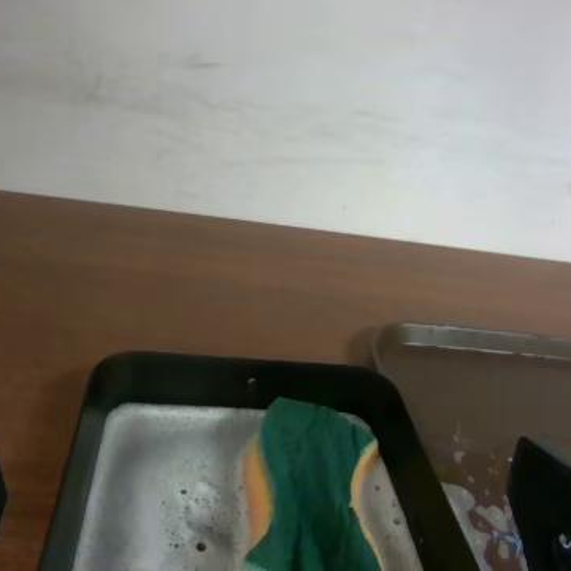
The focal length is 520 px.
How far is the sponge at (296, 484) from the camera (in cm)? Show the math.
Physical span ≈ 6.1 cm
Edges: (245, 484), (362, 484)
Span in the image = 362 - 245 = 117 px
Distance from the camera = focal length · physical span / span in the image = 520 · 6.1 / 117 = 27.1 cm
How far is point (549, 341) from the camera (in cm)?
45.5
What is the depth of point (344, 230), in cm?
63.9
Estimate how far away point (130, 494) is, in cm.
27.2
